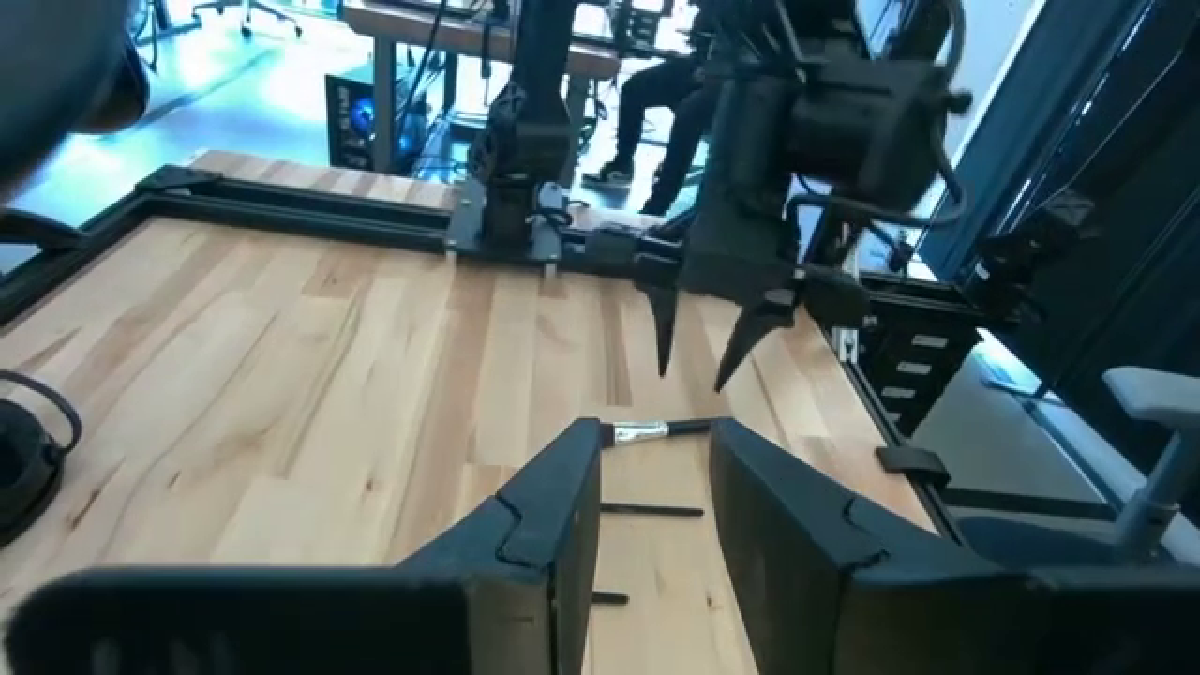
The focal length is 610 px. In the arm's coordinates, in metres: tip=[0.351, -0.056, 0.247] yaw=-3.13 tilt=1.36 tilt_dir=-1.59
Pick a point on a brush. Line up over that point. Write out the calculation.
Brush: pixel (647, 432)
Going straight down, the gripper lands: below the picture
Error right in the picture ≈ 0.056 m
Error up in the picture ≈ 0.299 m
Picture right, in the arm's axes = (cos(yaw), sin(yaw)) = (cos(-3.13), sin(-3.13)) = (-1.000, -0.012)
Picture up, in the arm's axes = (-sin(yaw), cos(yaw)) = (0.012, -1.000)
Move = error right × picture right + error up × picture up = 0.056 × (-1.000, -0.012) + 0.299 × (0.012, -1.000) = (-0.052, -0.300) m
Target = tip + move = (0.351, -0.056) + (-0.052, -0.300) = (0.299, -0.356) m
Distance to move = √((-0.052)² + (-0.300)²) = 0.304 m
Already lined up (within 0.02 m)? 0.304 ≥ 0.02, so no
